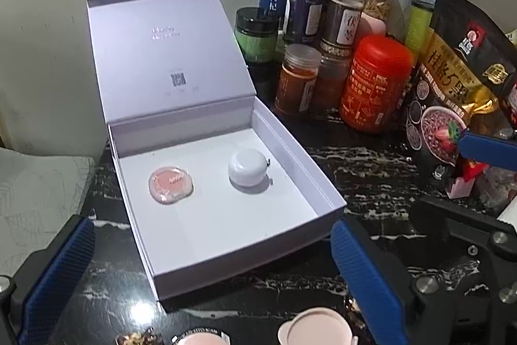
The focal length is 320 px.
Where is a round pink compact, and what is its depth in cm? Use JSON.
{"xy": [171, 183], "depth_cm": 40.4}
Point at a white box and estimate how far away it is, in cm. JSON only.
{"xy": [179, 100], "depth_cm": 44.9}
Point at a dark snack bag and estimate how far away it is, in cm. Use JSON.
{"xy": [469, 65], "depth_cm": 36.1}
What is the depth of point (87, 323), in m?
0.262
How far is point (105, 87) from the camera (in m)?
0.428
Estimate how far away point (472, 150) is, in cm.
16.0
